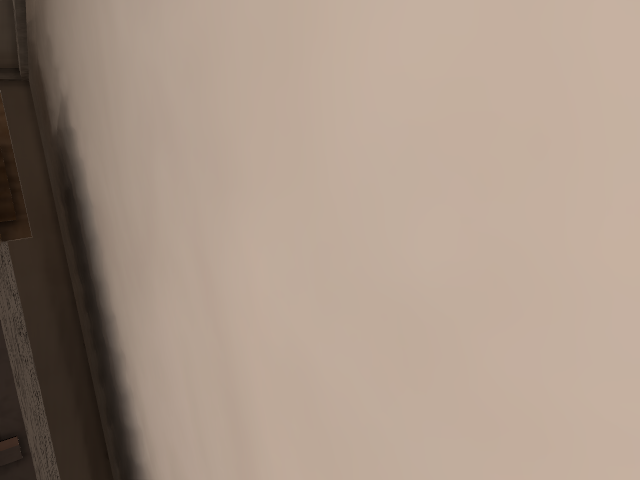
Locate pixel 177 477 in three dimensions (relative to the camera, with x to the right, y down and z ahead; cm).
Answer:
(-21.1, 35.1, 69.0)

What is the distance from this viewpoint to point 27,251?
7.299 feet

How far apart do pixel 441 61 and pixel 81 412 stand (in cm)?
268.9

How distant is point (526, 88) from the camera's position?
4.67 inches

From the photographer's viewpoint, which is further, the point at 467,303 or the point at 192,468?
the point at 192,468

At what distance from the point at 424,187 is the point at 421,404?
0.08 metres

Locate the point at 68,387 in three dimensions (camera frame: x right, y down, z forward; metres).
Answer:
(-1.247, 0.731, 2.315)

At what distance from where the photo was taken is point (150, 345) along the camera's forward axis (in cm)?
67.7

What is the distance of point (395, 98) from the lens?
0.16m

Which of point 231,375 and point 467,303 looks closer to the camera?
point 467,303

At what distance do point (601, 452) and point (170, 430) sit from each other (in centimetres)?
65.4

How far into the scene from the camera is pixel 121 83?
0.52 metres

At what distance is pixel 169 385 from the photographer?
0.61 meters

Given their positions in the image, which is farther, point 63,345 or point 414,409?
point 63,345

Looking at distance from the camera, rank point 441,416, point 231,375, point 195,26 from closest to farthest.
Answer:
point 441,416
point 195,26
point 231,375

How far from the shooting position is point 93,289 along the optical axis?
132.2 cm

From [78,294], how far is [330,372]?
6.784 ft

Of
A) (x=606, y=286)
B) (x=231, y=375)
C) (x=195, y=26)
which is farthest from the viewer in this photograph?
(x=231, y=375)

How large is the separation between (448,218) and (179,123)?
27.9 cm

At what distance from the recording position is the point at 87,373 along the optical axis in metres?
2.36

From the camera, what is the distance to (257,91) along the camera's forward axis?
24.5cm

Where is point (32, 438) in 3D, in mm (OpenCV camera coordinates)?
(-650, 449, 1056)

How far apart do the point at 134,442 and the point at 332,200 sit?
1.16m
